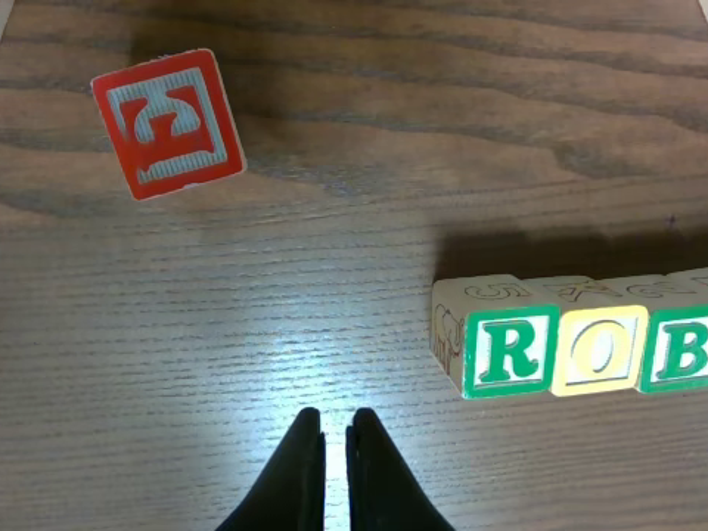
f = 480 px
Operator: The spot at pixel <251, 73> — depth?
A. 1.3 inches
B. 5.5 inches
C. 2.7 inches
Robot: B
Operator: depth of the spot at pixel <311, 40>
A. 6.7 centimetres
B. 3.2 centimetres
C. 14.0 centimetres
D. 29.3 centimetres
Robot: C
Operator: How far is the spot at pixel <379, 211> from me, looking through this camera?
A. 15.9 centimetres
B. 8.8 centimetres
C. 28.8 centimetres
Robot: A
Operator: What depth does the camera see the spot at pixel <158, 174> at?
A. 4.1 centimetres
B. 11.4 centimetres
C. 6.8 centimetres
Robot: B
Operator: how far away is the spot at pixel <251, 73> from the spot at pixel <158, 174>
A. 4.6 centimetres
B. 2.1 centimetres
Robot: A
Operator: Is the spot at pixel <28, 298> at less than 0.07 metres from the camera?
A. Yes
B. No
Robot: B
